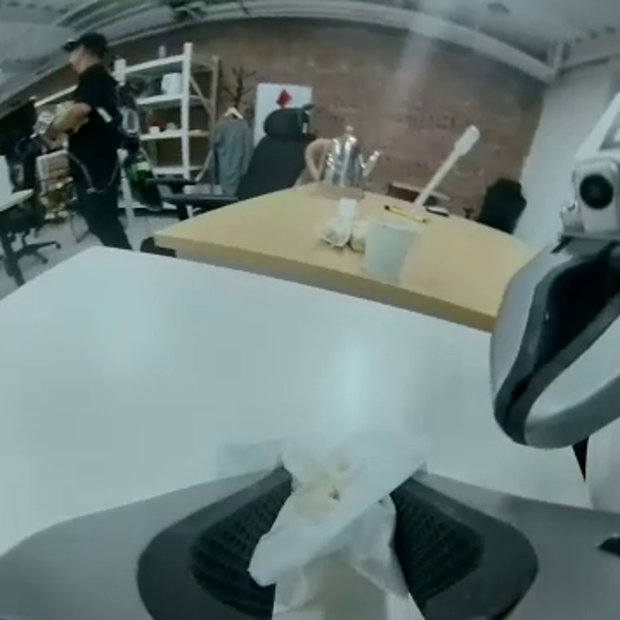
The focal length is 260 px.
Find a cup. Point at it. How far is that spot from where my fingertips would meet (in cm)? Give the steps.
Where the fingertips would meet: pixel (350, 466), depth: about 11.0 cm
Cup: pixel (388, 243), depth: about 31.5 cm
Ahead = object depth - fingertip depth = 31.5 - 11.0 = 20.5 cm
Right of the fingertips: about 6.4 cm
Down from the fingertips: about -18.6 cm
Total distance = sqrt(ahead^2 + right^2 + down^2) = sqrt(20.5^2 + 6.4^2 + (-18.6)^2) = 28.4 cm
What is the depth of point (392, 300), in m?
0.35
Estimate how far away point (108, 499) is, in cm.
9.1
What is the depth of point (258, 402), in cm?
15.4
